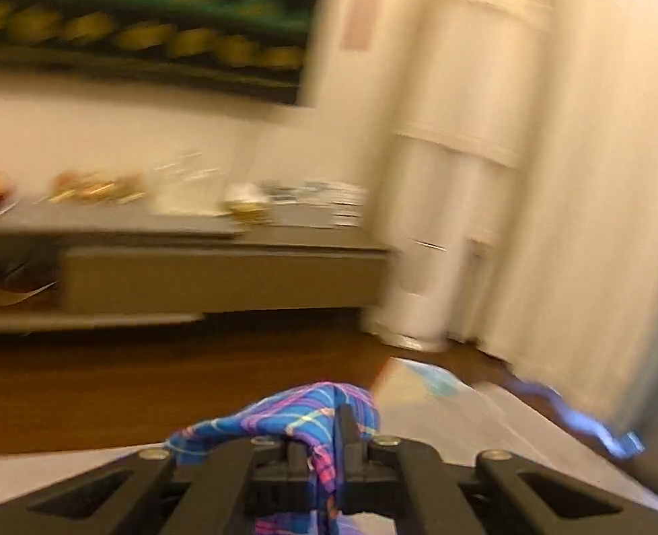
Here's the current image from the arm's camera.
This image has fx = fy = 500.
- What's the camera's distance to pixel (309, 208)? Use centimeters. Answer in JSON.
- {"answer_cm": 194.0}
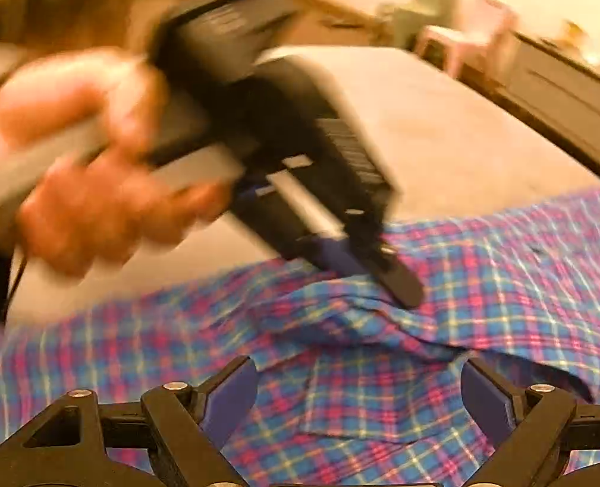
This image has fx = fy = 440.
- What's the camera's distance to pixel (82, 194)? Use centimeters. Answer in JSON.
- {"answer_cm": 15.9}
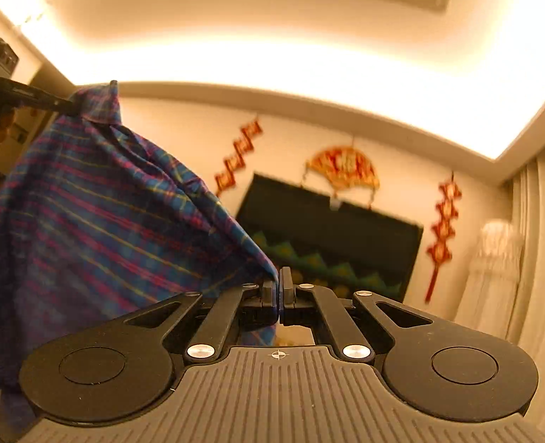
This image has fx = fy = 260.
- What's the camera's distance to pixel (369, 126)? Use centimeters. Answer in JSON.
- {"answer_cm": 203.0}
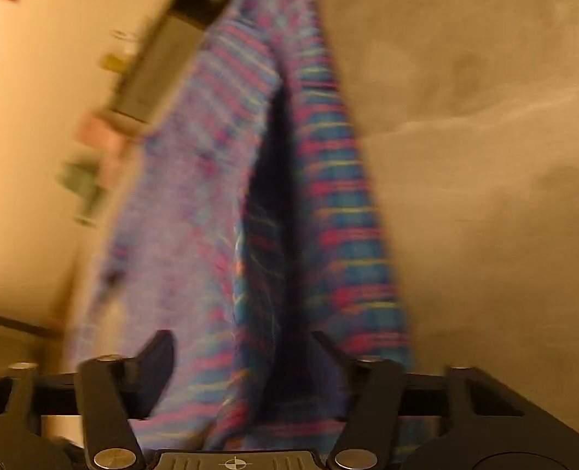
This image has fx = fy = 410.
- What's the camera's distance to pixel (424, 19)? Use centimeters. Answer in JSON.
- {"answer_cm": 23.0}
